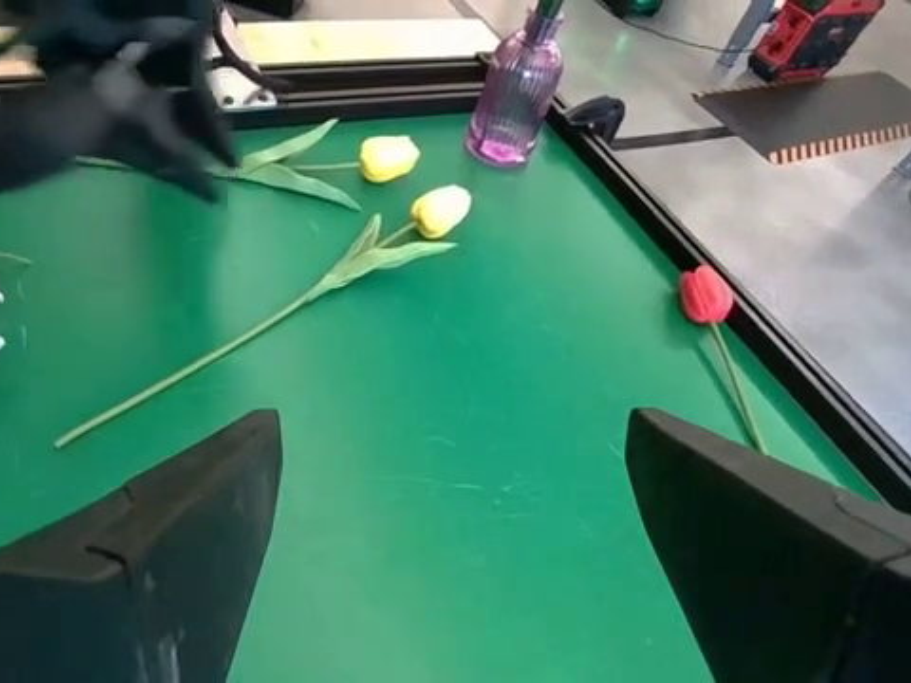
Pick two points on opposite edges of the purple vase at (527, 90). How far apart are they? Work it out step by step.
Real size: about 5.9 cm
Edges: (486, 76), (550, 98)
Size in pixels = sqrt((550 - 486)^2 + (98 - 76)^2) = 68 px
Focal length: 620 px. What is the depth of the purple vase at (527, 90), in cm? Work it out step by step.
Distance from the camera = focal length * real size / size in pixels = 620 * 5.9 / 68 = 53.8 cm
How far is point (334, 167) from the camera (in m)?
0.52
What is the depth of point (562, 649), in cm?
31.0
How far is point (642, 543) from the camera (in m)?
0.35
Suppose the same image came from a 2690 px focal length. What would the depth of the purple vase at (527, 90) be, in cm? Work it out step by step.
Distance from the camera = focal length * real size / size in pixels = 2690 * 5.9 / 68 = 233.4 cm
